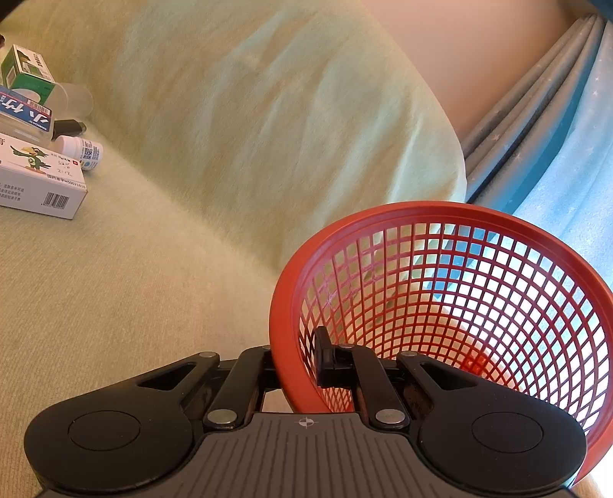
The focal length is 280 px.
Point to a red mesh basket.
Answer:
[291,276]

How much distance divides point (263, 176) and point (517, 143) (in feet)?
2.687

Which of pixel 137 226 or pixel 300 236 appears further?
pixel 300 236

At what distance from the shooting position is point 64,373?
0.302 ft

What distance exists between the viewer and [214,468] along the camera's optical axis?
1.61 inches

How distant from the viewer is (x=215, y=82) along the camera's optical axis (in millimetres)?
340

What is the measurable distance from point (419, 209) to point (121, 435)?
0.198 m

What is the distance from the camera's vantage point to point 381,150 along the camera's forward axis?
17.43 inches

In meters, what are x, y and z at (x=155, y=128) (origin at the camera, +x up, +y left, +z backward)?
(0.201, 0.213, -0.348)

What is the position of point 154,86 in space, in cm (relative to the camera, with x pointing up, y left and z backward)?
(25.9, 21.1, -31.7)

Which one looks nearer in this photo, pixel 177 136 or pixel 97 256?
pixel 97 256

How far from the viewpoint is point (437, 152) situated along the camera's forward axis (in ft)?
1.577

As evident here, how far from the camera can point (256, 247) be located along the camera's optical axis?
18.67 inches

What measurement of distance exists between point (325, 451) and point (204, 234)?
15.70 inches

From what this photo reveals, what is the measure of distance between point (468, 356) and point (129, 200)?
1.197 ft

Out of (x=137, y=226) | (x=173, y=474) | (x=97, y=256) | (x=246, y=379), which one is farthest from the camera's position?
(x=137, y=226)

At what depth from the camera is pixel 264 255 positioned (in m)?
0.483

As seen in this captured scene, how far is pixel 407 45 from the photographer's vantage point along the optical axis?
658 millimetres
